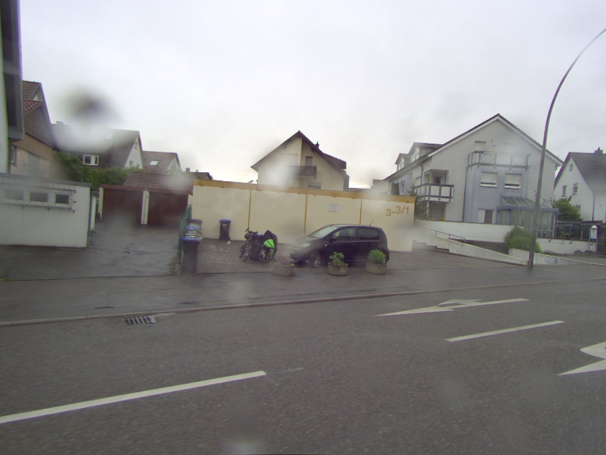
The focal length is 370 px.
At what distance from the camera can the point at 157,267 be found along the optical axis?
10.5 meters

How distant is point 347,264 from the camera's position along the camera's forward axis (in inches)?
528

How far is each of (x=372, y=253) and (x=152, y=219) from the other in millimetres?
17605

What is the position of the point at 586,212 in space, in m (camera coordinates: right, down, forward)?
(31.61, -1.66, 43.13)

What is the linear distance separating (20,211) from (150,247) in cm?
431

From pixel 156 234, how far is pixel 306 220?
25.2ft

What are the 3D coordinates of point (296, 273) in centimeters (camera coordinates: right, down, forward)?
(-20, 130, 1082)

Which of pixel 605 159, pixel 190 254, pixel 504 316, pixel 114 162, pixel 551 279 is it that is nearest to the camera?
pixel 504 316

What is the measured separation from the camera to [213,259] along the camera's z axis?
12.0 m

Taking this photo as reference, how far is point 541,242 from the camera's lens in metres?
28.6

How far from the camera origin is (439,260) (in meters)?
16.4

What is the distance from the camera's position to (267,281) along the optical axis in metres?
9.79

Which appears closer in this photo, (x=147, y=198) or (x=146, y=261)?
(x=146, y=261)

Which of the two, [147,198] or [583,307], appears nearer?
[583,307]

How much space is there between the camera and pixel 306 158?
41.1m

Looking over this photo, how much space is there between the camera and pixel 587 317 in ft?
23.3

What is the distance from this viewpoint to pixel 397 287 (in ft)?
32.8

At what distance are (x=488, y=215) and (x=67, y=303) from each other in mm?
28221

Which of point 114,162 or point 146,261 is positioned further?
point 114,162

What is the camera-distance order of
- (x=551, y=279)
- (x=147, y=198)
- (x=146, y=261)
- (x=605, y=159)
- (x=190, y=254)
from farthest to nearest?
(x=605, y=159) > (x=147, y=198) > (x=551, y=279) > (x=146, y=261) > (x=190, y=254)

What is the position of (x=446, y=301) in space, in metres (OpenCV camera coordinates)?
(3.18, 1.58, 8.45)

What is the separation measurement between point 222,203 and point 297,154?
22.0m

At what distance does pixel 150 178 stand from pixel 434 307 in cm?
2868
